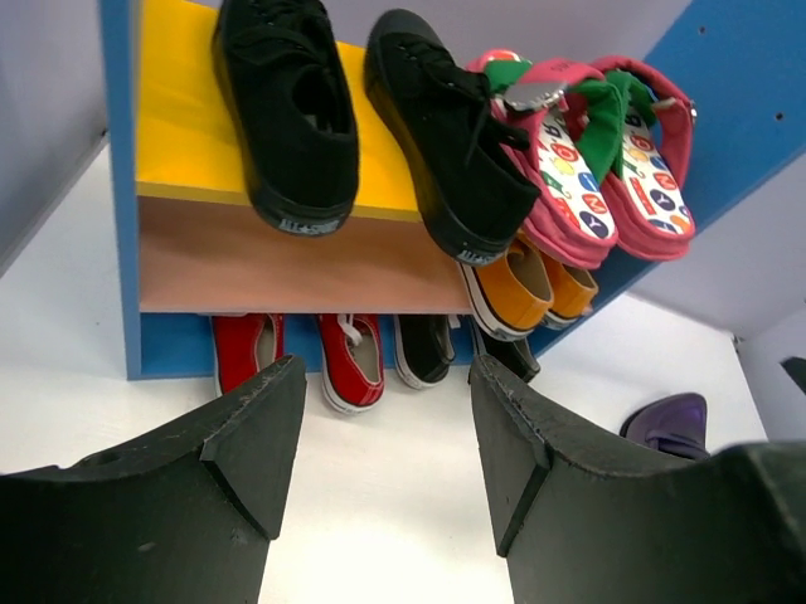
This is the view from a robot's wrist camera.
Swinging the camera to the right, is the flip-flop @ x=642, y=188 lost from view earlier or later than the middle of the current shot? later
If the black sneaker @ x=275, y=57 and the flip-flop @ x=642, y=188 were swept leftward together in the camera's view, which of the black sneaker @ x=275, y=57 or the flip-flop @ x=642, y=188 would be at the back, liable to be bumped from behind? the flip-flop
If the robot kept only the right half of the image, would the black sneaker @ x=275, y=57 still be visible? no
Considering only the black sneaker @ x=275, y=57 and the flip-flop @ x=642, y=188, is the flip-flop @ x=642, y=188 in the foreground or the background? the background
Which would a tape measure from the camera show a smaller reading for, the flip-flop @ x=642, y=188 or the black sneaker @ x=275, y=57? the black sneaker
